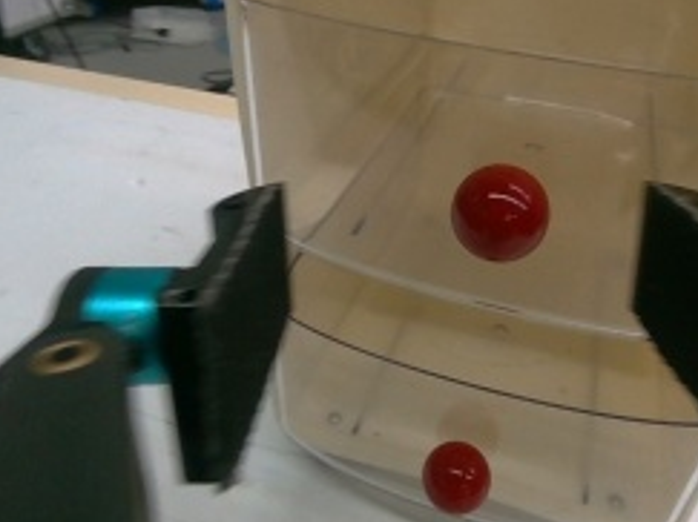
The distance between the camera and the red ball near 455,471 comes out to 151 millimeters.
From the image, the width of the red ball near 455,471 is estimated at 16 millimeters.
